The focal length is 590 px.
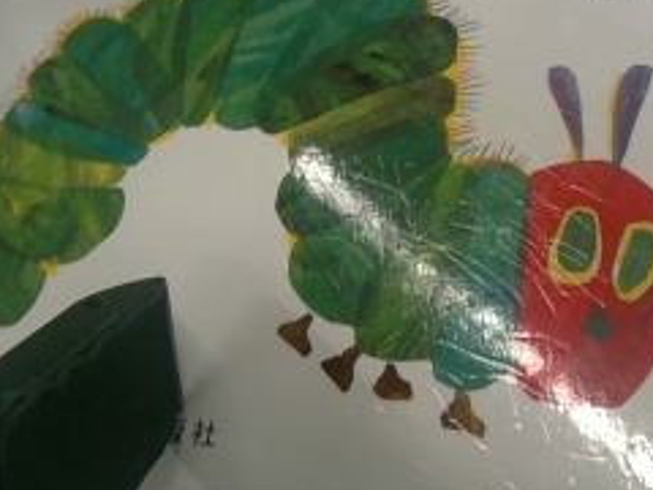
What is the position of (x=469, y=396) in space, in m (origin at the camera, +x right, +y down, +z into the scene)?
(0.020, 0.021, 0.080)

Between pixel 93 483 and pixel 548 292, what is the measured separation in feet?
0.207

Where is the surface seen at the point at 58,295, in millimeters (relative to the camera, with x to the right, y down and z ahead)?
(-44, 9, 106)

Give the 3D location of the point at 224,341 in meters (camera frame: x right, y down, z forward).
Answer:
(-0.015, 0.015, 0.094)

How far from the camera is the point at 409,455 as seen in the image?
0.262 feet

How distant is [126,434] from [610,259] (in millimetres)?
70

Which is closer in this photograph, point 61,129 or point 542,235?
point 542,235

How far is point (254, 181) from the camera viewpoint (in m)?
0.104

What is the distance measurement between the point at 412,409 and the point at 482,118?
0.050 m

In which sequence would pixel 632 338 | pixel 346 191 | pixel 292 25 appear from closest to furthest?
1. pixel 632 338
2. pixel 346 191
3. pixel 292 25

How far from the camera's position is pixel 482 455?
0.253ft

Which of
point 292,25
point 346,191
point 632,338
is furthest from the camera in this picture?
point 292,25

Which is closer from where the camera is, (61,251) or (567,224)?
(567,224)

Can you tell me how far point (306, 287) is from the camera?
0.094 m

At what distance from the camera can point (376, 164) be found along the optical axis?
3.92 inches

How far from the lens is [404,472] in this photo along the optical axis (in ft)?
0.260

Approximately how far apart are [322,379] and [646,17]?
3.35 inches

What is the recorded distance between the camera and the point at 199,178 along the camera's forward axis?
10.8cm

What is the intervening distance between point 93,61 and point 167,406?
82 millimetres

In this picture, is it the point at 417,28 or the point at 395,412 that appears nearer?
the point at 395,412

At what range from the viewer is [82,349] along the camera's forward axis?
0.230 ft

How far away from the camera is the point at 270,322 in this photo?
0.305ft

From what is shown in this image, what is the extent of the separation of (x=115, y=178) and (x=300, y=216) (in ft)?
0.120
